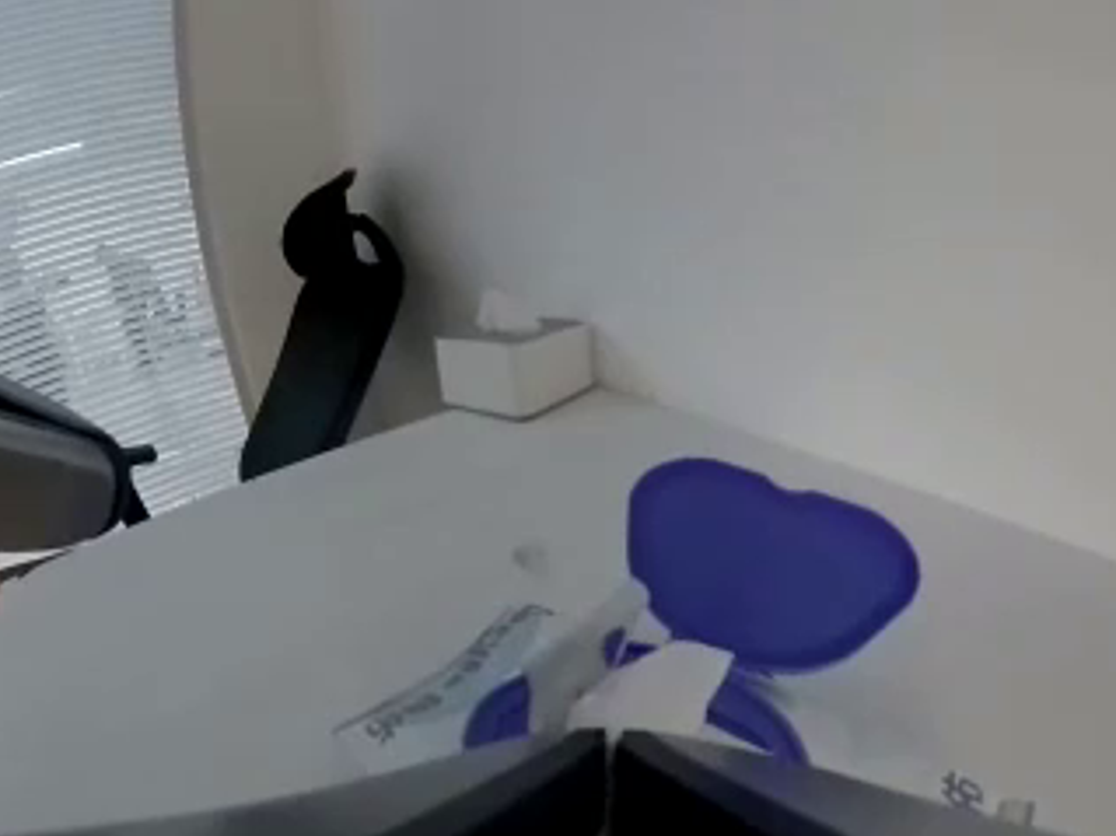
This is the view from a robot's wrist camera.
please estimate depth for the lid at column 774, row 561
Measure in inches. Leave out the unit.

7.5

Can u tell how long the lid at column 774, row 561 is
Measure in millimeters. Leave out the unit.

104

